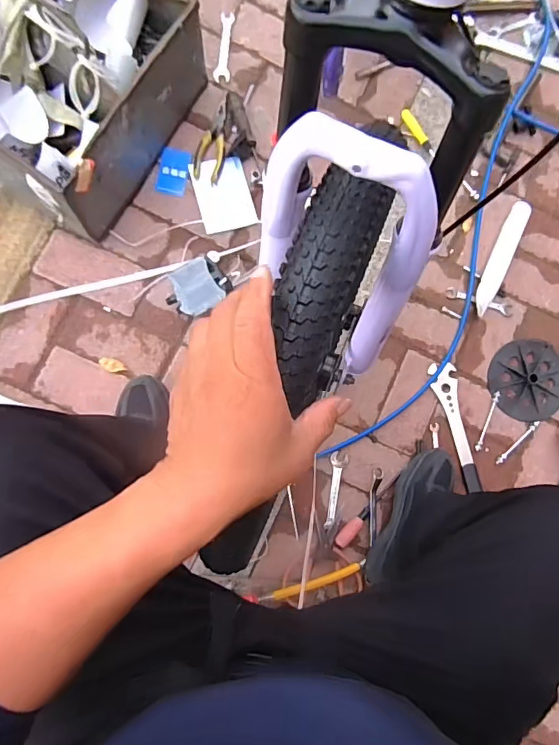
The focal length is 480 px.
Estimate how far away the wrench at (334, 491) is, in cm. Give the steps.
Edges: (340, 452), (332, 530)
Real span across the line of sight ≈ 14.8 cm
Span in the image = √((340 - 332)² + (530 - 452)²) = 78 px
Distance from the camera = focal length × real span / span in the image = 480 × 14.8 / 78 = 91.1 cm
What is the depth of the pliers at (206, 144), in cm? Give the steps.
Edges: (223, 101), (198, 179)
Real span across the line of sight ≈ 15.5 cm
Span in the image = √((223 - 198)² + (179 - 101)²) = 82 px
Distance from the camera = focal length × real span / span in the image = 480 × 15.5 / 82 = 90.7 cm
